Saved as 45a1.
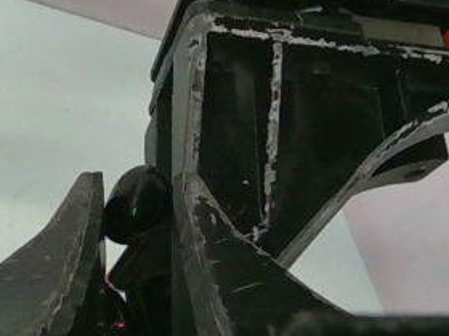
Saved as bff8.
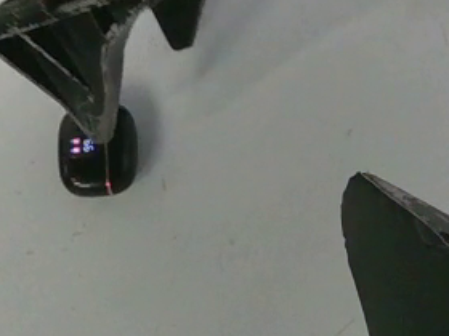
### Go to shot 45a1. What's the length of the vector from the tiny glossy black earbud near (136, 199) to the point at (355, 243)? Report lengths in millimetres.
662 millimeters or so.

